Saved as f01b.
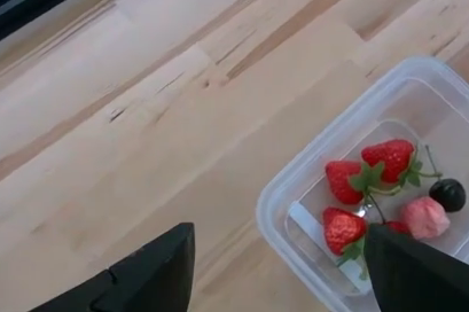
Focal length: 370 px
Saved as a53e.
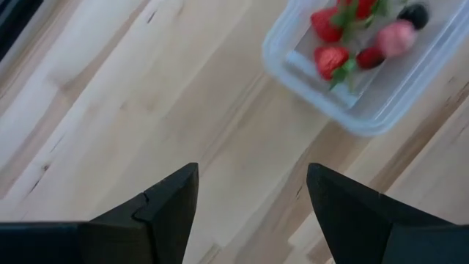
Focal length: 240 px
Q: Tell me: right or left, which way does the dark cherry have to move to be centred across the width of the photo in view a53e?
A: left
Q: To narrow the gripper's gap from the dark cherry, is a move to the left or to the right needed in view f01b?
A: right
